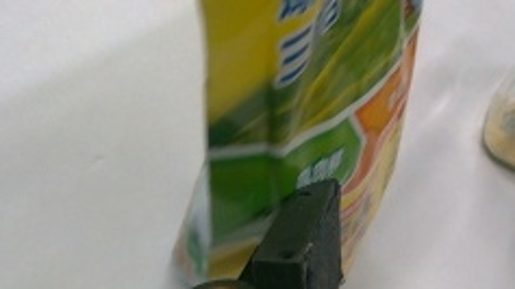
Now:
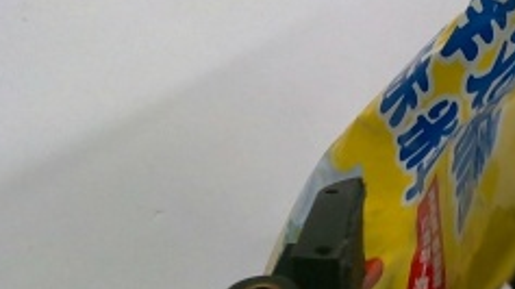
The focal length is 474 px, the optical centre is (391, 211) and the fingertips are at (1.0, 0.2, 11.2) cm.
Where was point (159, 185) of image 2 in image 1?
[97, 136]
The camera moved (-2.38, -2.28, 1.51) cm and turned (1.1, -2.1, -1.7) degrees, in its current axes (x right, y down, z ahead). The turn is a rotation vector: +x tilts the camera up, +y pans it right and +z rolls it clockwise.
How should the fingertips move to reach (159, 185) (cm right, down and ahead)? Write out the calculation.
Match in image 1: (97, 136)
Lens distortion: small
Corrected for the turn = (97, 136) rotated by (-1.1, 2.1, 1.7) degrees = (123, 139)
Shift in y = 139 - 185 = -46 px
Pixels from centre = 139 - 211 = -72 px
Depth = (focal length * move down - pixels from centre * move ahead) / shift = (474 * (-2.28) - (-72) * 1.51) / (-46) = (-1080.72 - (-108.72)) / (-46) = -972 / (-46) = 21.1 cm
Right of the camera = (x - centre x) * depth / focal length = (159 - 391) * 21.1 / 474 = -10.3 cm
Down from the camera = (y - centre y) * depth / focal length = (185 - 211) * 21.1 / 474 = -1.2 cm
From the fingertips = (right, down, depth) - fingertips = (-10.3, -1.2, 21.1) - (1.0, 0.2, 11.2) = (-11.3, -1.4, 9.9) cm
Would the fingertips close on that exact spot? no
